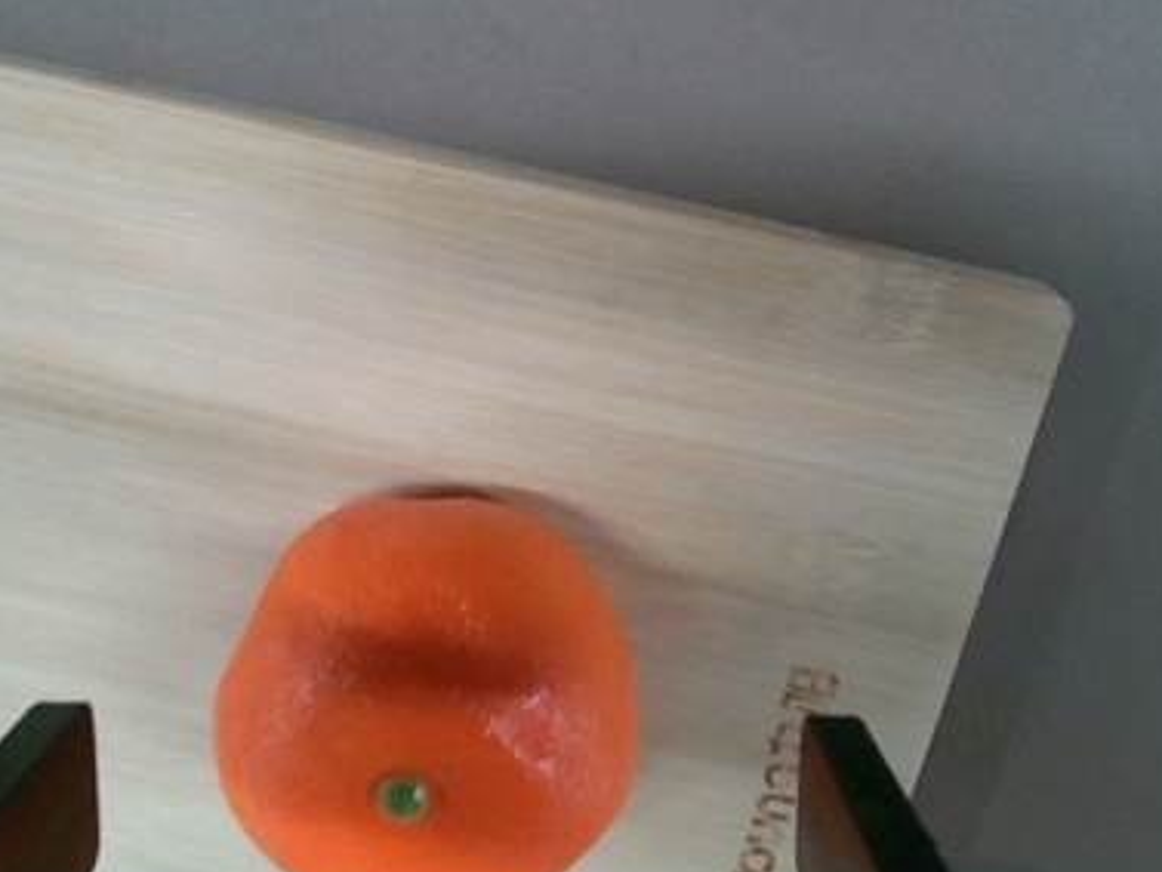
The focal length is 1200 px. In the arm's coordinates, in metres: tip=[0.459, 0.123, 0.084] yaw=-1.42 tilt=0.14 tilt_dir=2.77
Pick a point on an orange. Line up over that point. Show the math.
Orange: at (429, 697)
Where the gripper would land: (471, 681)
Offset right in the picture ≈ -0.006 m
Offset up in the picture ≈ -0.002 m
Picture right, in the arm's axes = (cos(yaw), sin(yaw)) = (cos(-1.42), sin(-1.42)) = (0.150, -0.989)
Picture up, in the arm's axes = (-sin(yaw), cos(yaw)) = (0.989, 0.150)
Move = offset right × picture right + offset up × picture up = -0.006 × (0.150, -0.989) + (-0.002) × (0.989, 0.150) = (-0.003, 0.006) m
Target = tip + move = (0.459, 0.123) + (-0.003, 0.006) = (0.456, 0.129) m
Length of the move = √((-0.003)² + 0.006²) = 0.007 m
Already lined up (within 0.02 m)? 0.007 < 0.02, so yes
